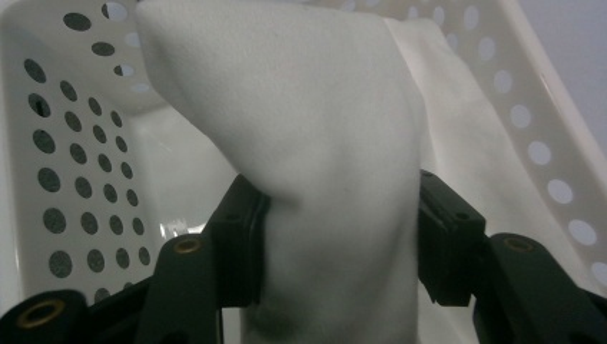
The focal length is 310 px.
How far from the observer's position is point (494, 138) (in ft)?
0.544

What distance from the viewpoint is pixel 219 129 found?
0.076m

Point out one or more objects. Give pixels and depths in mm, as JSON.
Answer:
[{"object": "cloth", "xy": [315, 156], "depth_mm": 77}]

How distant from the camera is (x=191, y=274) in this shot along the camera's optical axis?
61 mm

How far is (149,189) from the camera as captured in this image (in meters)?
0.159

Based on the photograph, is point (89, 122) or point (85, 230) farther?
point (89, 122)

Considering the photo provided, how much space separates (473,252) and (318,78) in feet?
0.186

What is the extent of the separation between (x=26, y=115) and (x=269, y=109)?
0.088 meters

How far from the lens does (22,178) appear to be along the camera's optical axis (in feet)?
0.305

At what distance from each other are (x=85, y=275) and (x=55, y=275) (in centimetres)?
1.1

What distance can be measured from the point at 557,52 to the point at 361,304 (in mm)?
198

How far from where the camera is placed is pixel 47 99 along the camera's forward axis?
114 mm

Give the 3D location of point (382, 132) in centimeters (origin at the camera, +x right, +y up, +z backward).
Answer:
(2.1, 1.1, -8.4)

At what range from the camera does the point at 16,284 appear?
82 mm

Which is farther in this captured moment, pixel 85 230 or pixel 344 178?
pixel 85 230

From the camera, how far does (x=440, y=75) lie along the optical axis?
174 mm

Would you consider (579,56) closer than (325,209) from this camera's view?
No

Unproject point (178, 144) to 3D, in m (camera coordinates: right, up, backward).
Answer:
(-0.068, 0.015, -0.167)
